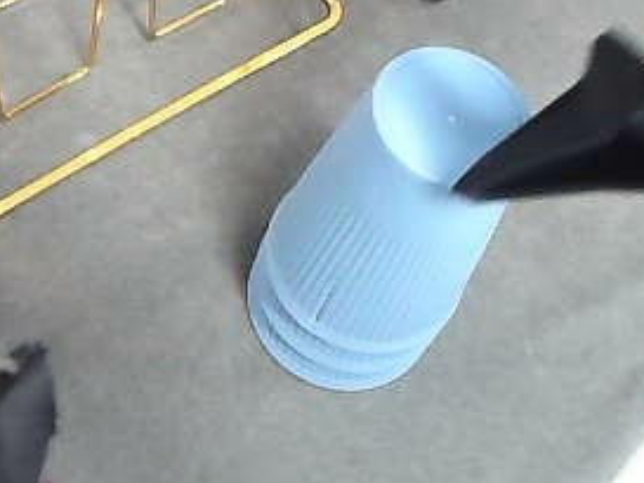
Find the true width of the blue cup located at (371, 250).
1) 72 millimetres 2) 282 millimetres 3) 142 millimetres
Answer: 1
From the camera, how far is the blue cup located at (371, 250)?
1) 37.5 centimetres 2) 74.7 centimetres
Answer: 1
